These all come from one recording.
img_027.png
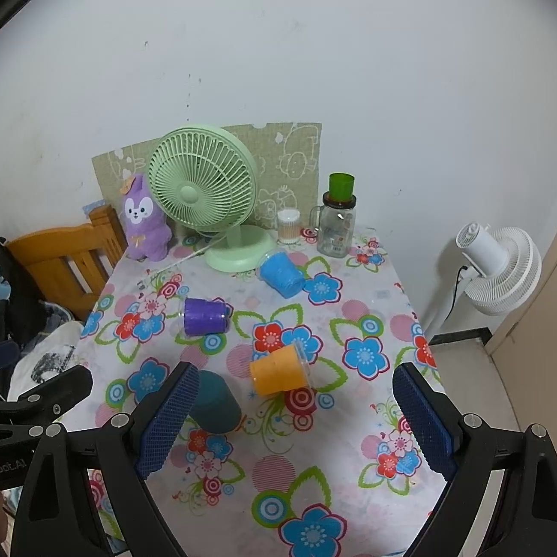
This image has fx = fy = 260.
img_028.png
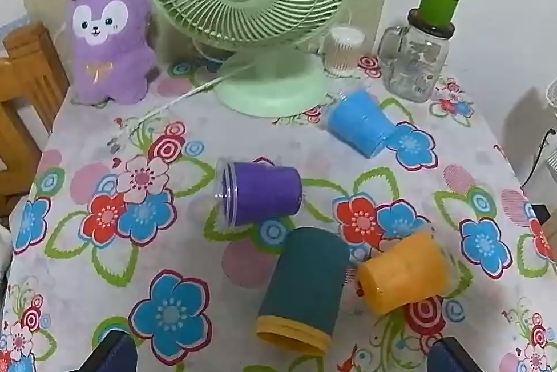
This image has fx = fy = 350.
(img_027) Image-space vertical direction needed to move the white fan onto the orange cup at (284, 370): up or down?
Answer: down
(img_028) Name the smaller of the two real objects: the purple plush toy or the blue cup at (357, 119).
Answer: the blue cup
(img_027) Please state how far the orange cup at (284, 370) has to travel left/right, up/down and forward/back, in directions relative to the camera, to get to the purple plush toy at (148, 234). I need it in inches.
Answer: 13.4 inches to the left, 9.6 inches up and 8.5 inches forward
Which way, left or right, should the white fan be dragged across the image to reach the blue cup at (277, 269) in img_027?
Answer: left
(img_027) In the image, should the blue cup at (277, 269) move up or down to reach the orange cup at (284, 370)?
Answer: down
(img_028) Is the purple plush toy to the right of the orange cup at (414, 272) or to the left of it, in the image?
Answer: left
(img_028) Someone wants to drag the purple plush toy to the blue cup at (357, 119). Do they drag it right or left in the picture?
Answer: right
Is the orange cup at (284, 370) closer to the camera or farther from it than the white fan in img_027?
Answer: closer
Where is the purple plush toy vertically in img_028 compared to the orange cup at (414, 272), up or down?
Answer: up
